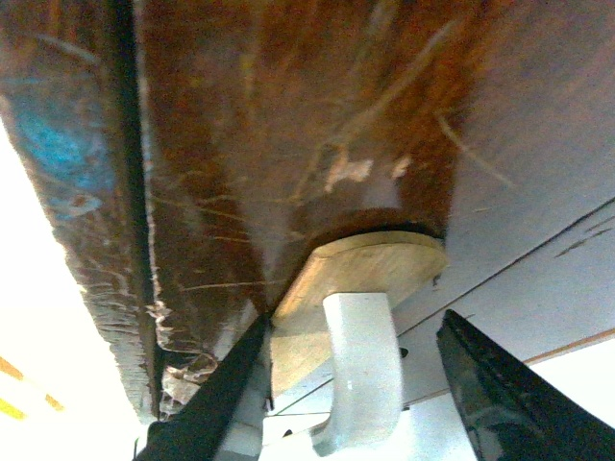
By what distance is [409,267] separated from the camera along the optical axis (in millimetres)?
74

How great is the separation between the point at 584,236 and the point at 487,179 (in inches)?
1.47

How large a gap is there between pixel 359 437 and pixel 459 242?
0.044 metres

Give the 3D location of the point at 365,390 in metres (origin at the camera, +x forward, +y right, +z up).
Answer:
(0.075, 0.011, -0.031)

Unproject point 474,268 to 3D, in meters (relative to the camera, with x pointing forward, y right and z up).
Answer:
(0.087, 0.038, -0.008)

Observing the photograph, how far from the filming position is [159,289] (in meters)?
0.078

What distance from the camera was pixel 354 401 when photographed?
7.4cm

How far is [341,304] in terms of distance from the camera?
0.258 ft

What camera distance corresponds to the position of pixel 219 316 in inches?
3.67

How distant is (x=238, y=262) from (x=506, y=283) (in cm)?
6.9

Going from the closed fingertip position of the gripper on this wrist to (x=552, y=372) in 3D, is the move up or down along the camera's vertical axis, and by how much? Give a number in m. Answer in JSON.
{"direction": "down", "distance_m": 0.051}

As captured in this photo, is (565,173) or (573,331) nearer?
(565,173)

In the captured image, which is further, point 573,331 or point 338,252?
point 573,331

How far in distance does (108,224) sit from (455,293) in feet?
0.267

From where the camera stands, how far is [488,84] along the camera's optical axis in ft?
0.147

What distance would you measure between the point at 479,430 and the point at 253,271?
5.0 cm

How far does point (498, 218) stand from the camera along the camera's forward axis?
6.9cm

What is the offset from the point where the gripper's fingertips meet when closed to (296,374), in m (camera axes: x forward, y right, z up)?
(0.035, -0.012, -0.027)

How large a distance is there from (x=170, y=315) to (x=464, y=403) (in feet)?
0.214

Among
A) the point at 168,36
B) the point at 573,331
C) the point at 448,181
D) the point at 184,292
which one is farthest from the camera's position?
the point at 573,331

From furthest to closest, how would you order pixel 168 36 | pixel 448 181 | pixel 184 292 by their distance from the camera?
pixel 184 292, pixel 448 181, pixel 168 36

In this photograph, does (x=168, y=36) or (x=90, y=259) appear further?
(x=90, y=259)

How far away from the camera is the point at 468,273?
0.293 ft

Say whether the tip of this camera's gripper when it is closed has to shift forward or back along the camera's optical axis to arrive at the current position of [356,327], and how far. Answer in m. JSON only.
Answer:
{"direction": "back", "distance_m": 0.023}

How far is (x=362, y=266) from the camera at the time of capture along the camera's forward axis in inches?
2.80

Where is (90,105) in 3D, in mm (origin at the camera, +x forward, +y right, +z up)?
(43, -25, 15)

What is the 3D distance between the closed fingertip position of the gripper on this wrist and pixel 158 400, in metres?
0.126
